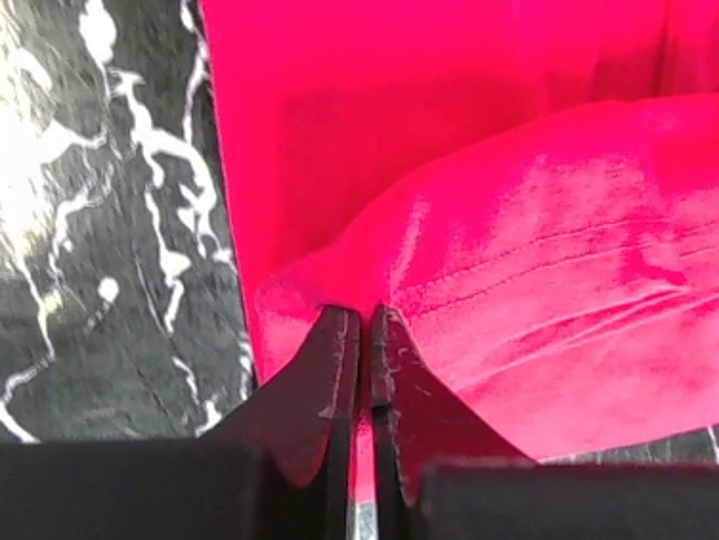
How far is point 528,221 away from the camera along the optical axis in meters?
0.16

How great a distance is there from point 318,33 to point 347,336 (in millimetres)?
107

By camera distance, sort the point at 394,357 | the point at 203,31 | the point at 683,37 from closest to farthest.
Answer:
the point at 394,357, the point at 203,31, the point at 683,37

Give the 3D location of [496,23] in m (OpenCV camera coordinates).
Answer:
(0.038, -0.068, 0.202)

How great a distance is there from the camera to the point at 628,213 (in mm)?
170

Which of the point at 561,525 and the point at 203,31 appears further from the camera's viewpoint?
the point at 203,31

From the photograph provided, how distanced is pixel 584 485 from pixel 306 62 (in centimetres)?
18.0

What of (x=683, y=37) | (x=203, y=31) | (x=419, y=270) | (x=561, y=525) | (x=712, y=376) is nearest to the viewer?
(x=561, y=525)

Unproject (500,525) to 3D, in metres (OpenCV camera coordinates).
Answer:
(0.006, 0.011, 0.033)

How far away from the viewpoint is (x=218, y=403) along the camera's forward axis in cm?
25.4

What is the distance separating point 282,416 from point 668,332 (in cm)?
16.0

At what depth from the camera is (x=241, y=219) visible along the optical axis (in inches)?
8.68

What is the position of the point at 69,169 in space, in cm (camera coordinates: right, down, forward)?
(-8.0, -2.8, 20.6)

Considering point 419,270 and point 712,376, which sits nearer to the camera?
point 419,270

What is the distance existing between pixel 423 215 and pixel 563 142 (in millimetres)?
37

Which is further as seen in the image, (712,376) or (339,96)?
(712,376)

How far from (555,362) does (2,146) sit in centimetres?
16.1

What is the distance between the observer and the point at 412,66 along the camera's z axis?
0.20 meters

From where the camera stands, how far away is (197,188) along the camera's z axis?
0.711ft

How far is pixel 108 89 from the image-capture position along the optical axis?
0.20m

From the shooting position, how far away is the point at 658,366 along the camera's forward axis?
22.5cm

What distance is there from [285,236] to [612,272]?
94 millimetres

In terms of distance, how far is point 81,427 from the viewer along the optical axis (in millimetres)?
248
